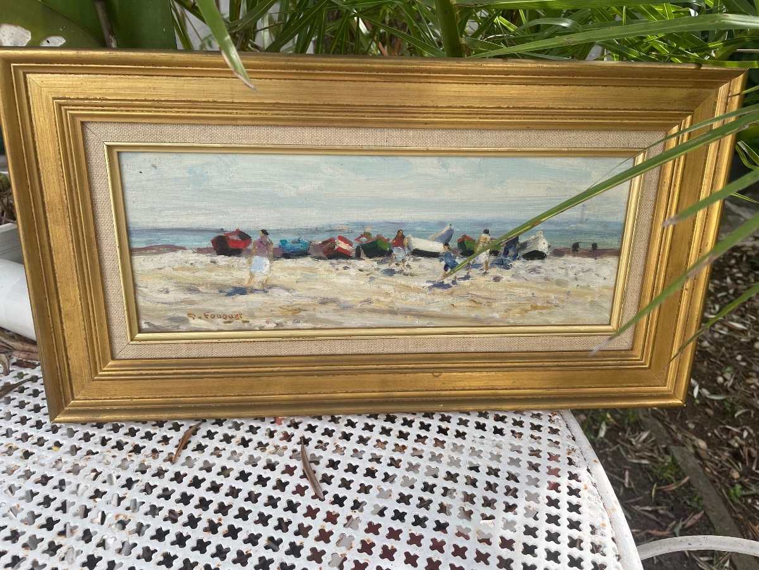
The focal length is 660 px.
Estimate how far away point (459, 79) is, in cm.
36.8
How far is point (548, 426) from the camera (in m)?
0.430
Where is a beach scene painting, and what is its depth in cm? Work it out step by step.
Pixel: (368, 238)
Opposite edges: (129, 238), (622, 242)
Span in the image = √((622 − 129)² + (242 − 238)²) = 493 px
Physical span ≈ 30.0 cm
Distance = focal length × physical span ÷ span in the image = 660 × 30.0 ÷ 493 = 40.2 cm
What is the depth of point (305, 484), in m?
0.382
